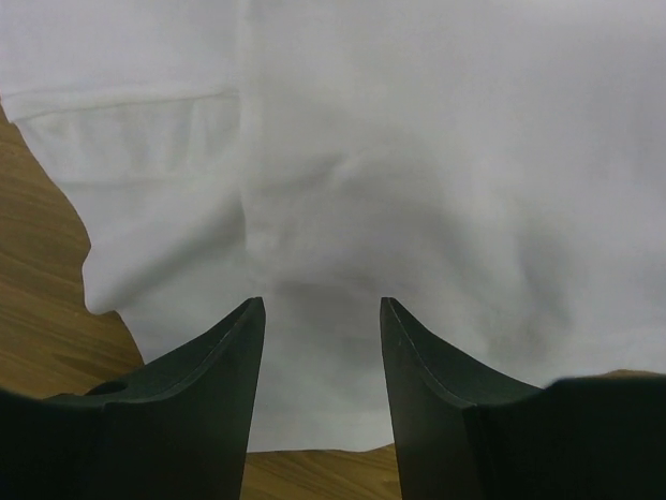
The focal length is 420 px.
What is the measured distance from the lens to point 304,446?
0.704ft

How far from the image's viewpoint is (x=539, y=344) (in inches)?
6.40

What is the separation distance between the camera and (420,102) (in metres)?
0.136

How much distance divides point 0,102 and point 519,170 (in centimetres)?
20.1

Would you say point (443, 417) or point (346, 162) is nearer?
point (443, 417)

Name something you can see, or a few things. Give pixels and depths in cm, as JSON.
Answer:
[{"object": "white cloth", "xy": [420, 152], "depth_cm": 14.2}]

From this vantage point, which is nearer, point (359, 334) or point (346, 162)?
point (346, 162)

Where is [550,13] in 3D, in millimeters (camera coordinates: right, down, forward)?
(62, -68, 119)

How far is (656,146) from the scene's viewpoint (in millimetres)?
127

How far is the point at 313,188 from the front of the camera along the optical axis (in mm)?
155

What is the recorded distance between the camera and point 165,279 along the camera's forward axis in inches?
7.37

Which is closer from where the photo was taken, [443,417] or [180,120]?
[443,417]

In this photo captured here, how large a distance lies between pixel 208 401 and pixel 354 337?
0.326ft

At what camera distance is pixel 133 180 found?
0.170 metres

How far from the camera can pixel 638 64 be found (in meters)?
0.119

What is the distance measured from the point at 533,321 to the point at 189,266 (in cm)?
14.2

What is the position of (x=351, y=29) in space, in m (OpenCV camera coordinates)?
(0.006, -0.069, 0.130)

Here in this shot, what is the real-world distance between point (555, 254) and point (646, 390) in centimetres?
12.7
